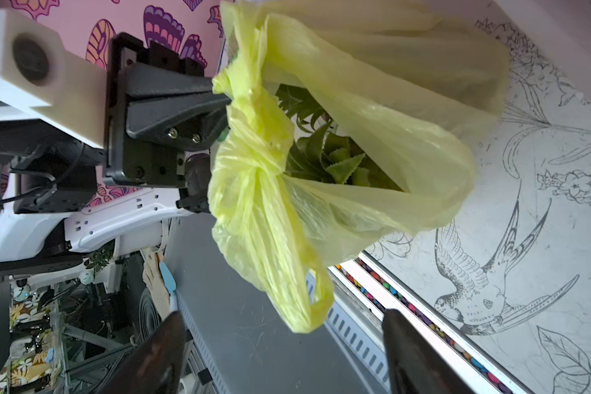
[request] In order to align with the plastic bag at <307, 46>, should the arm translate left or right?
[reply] right
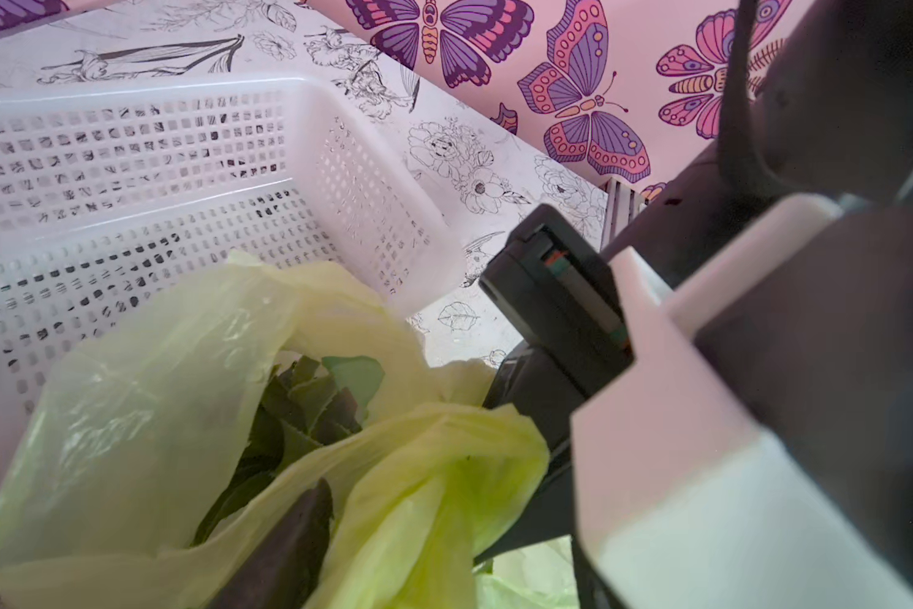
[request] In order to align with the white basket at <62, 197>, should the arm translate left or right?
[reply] left
